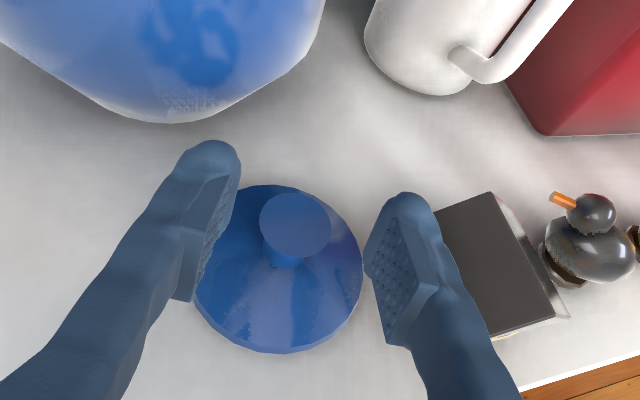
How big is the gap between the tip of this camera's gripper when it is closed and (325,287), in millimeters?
37

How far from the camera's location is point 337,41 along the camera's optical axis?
25.2 cm

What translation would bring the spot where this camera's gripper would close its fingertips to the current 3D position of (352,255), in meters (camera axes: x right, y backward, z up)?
(0.017, -0.036, -0.018)

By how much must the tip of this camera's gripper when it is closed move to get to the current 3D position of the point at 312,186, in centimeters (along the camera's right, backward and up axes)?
(0.1, -5.6, 0.9)

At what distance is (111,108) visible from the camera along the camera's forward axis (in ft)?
0.569

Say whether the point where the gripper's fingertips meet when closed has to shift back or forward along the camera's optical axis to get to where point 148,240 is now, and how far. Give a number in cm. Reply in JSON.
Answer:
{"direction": "back", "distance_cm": 4.7}

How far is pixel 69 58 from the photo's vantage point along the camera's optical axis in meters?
0.130

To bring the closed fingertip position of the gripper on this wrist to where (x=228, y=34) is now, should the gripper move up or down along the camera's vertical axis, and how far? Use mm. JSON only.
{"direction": "up", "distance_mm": 52}

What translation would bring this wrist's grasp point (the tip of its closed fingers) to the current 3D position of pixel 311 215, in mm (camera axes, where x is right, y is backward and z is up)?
(2, -11, -2)

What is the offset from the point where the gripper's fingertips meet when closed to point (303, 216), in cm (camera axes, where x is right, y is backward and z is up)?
(-0.1, -1.0, -0.2)

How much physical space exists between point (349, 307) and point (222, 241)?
0.052m

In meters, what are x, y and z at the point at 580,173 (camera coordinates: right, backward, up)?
(0.147, -0.248, 0.015)

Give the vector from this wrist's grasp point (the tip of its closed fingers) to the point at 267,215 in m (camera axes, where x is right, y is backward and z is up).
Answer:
(-0.013, -0.006, -0.002)

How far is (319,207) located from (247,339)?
0.162ft

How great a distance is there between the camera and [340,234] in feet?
0.573

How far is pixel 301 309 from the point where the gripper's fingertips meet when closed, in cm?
3.8

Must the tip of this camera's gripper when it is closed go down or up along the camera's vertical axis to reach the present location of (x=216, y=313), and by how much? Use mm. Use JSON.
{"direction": "down", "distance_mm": 34}

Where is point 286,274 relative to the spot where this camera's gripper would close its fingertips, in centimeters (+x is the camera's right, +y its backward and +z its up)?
(-0.7, -1.7, -2.3)

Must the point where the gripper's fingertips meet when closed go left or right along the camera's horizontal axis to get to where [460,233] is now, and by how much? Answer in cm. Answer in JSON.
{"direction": "right", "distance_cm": 5.3}

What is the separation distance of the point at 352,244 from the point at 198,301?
0.062 m
